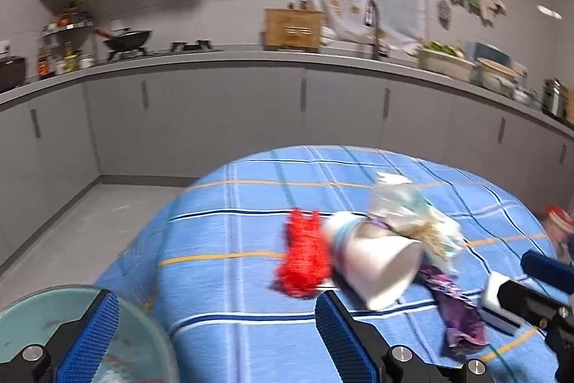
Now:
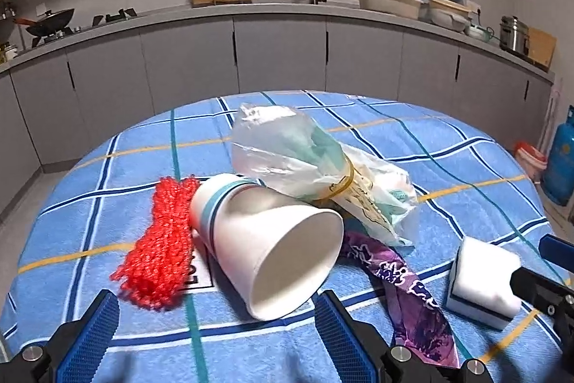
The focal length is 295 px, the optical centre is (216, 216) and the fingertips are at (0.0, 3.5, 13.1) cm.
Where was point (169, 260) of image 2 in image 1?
[315, 265]
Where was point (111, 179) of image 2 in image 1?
[238, 202]
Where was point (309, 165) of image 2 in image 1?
[411, 212]
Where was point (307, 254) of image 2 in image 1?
[400, 270]
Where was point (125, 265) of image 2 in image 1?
[286, 266]
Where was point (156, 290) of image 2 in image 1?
[305, 284]
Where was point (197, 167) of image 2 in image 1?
[307, 202]
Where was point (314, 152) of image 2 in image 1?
[414, 206]
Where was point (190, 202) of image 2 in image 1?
[320, 228]
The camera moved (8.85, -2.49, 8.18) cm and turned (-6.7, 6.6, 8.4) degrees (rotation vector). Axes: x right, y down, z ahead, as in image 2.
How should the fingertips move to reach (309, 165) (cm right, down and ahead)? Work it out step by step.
Match in image 1: (411, 212)
Lens distortion: too large to triangulate
Estimated depth ≈ 14.4 cm
Right of the camera ≈ 4.8 cm
Down from the camera ≈ -2.6 cm
Offset = (right, down, depth) - fingertips = (4.8, -2.6, 14.4) - (0.0, 3.5, 13.1) = (4.8, -6.1, 1.3) cm
Would closing now pinch that exact spot? no
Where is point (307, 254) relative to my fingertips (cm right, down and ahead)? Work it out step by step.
Match in image 1: (400, 270)
Lens distortion: too large to triangulate
Estimated depth ≈ 16.5 cm
Right of the camera ≈ 5.3 cm
Down from the camera ≈ 2.2 cm
Offset = (right, down, depth) - fingertips = (5.3, 2.2, 16.5) - (0.0, 3.5, 13.1) = (5.3, -1.3, 3.4) cm
Would closing now pinch that exact spot? no
